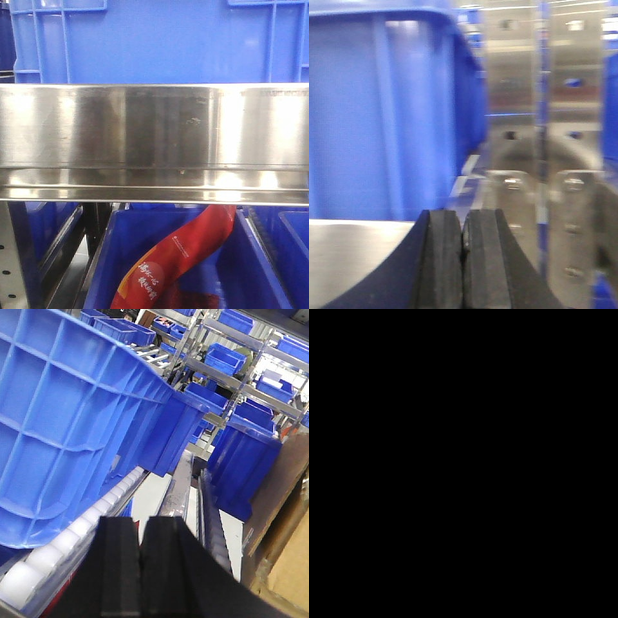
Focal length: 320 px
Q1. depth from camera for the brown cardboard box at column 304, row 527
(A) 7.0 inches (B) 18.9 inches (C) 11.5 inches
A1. (C) 11.5 inches

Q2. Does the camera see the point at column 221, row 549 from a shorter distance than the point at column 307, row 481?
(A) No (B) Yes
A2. (A) No

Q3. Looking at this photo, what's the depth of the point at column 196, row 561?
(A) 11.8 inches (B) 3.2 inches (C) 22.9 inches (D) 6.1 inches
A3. (B) 3.2 inches

